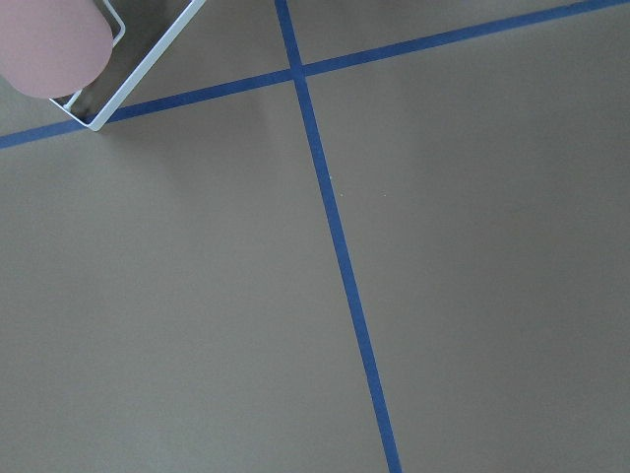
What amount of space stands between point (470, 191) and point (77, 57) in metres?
0.301

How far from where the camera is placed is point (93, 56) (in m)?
0.298

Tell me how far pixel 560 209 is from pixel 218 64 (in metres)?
0.305

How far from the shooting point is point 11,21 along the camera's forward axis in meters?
0.254

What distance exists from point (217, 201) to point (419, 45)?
0.210 meters

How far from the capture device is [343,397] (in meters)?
0.368

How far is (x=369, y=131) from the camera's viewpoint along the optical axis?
375 millimetres

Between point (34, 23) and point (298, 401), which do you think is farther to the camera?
point (298, 401)

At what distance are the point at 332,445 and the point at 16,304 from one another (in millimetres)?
276

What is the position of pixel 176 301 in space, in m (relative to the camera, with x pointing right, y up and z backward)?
(-0.111, -0.049, -0.367)

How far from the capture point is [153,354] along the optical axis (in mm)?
365

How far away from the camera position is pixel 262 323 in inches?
14.50

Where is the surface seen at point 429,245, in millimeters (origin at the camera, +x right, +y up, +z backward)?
(93, -5, -373)

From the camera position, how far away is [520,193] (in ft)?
1.234

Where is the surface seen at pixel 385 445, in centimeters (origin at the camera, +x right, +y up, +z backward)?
(5.6, -16.6, -36.8)

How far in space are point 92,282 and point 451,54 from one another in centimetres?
34.6

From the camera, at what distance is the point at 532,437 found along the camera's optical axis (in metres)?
0.371

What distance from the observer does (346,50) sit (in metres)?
0.376

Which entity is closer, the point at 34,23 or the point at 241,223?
the point at 34,23

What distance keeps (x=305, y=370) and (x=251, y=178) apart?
16.0 cm
